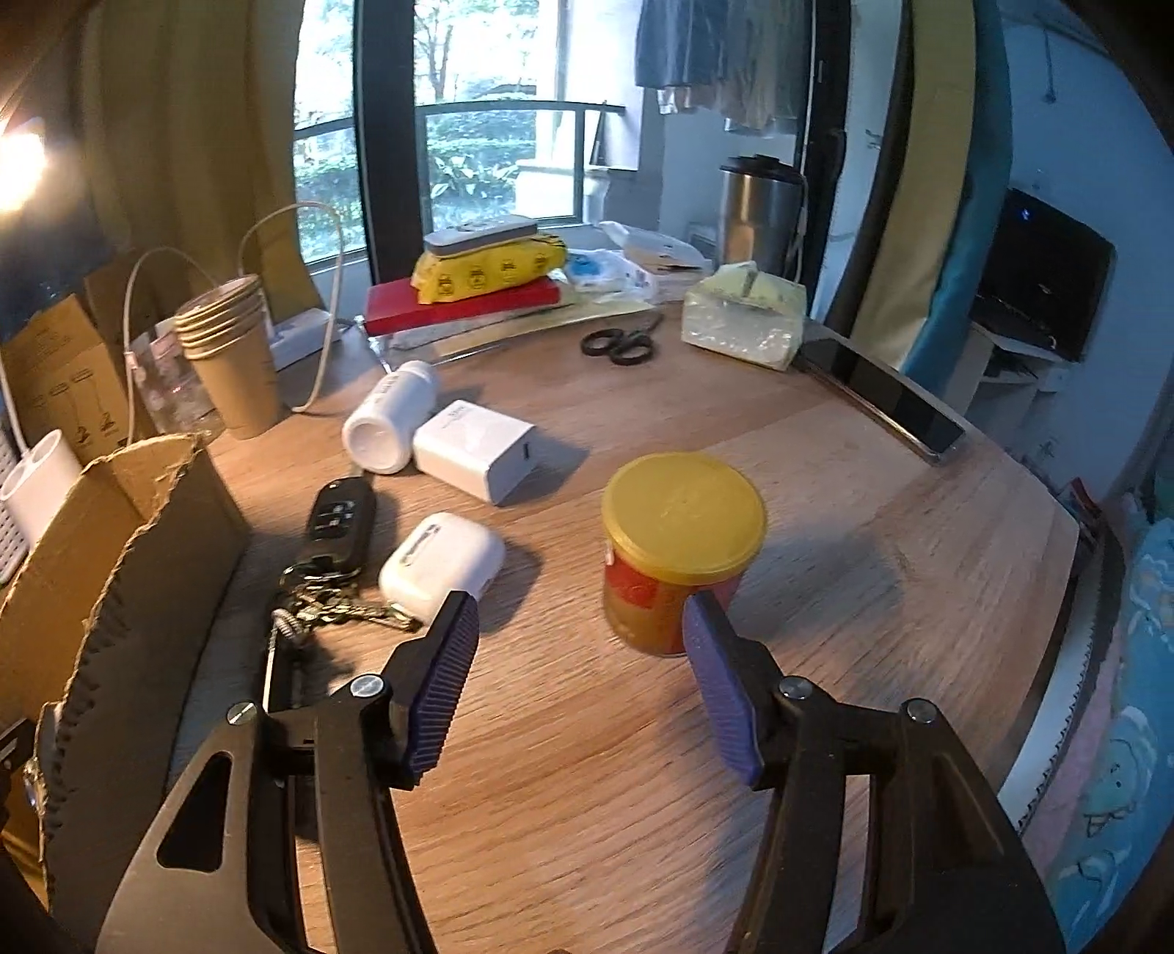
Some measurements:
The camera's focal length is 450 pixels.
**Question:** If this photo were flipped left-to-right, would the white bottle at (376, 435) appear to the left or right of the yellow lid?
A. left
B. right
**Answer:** B

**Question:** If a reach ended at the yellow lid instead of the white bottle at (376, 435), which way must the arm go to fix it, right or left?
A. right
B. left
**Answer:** B

